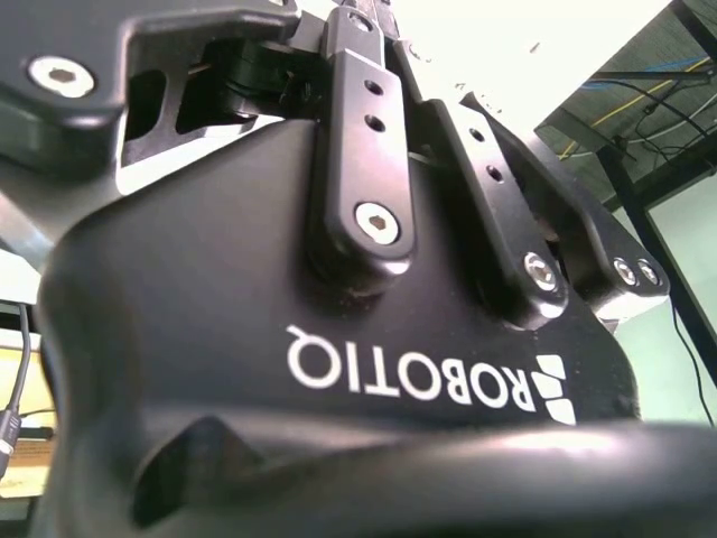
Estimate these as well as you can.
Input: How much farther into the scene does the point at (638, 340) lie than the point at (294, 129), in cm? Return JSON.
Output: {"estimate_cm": 127.4}
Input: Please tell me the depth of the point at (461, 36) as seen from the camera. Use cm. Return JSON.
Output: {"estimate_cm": 22.6}
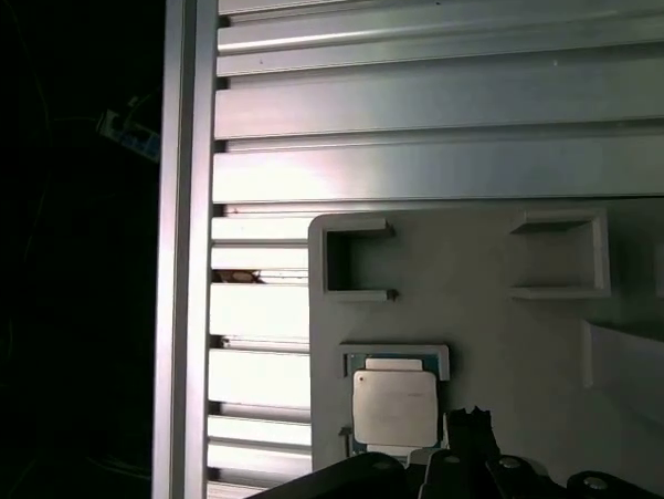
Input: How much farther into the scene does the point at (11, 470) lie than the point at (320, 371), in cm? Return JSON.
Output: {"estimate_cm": 106.2}
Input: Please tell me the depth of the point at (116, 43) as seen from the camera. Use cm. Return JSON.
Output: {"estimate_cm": 127.6}
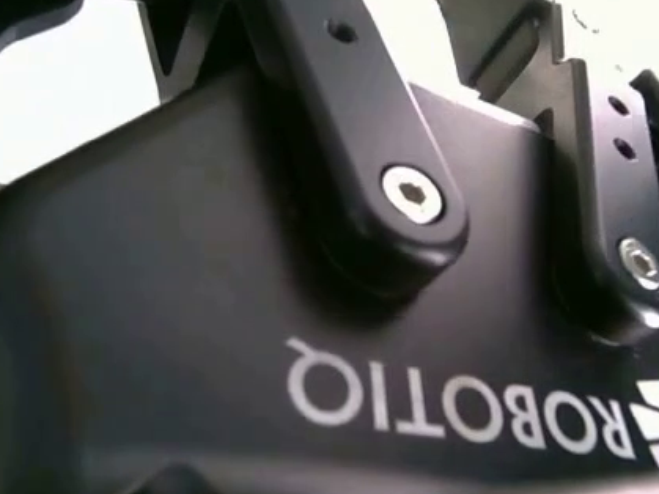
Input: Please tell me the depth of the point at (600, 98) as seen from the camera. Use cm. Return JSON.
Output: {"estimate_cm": 10.6}
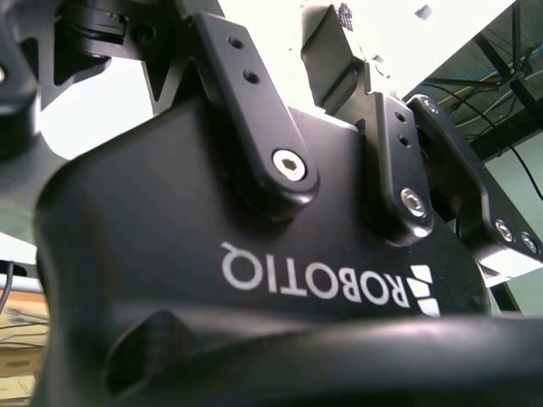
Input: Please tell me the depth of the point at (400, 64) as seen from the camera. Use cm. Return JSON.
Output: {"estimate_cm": 22.0}
